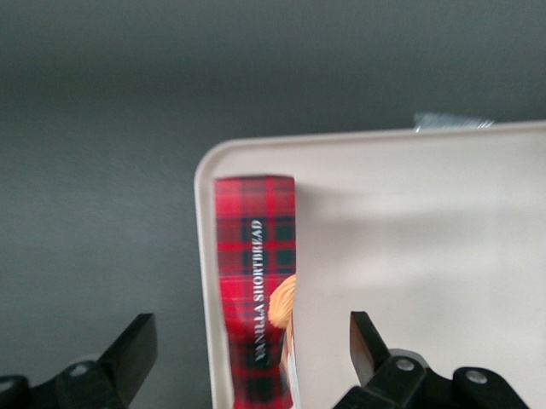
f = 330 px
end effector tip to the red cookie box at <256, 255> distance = 3.0 centimetres
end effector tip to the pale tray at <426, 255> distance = 18.0 centimetres
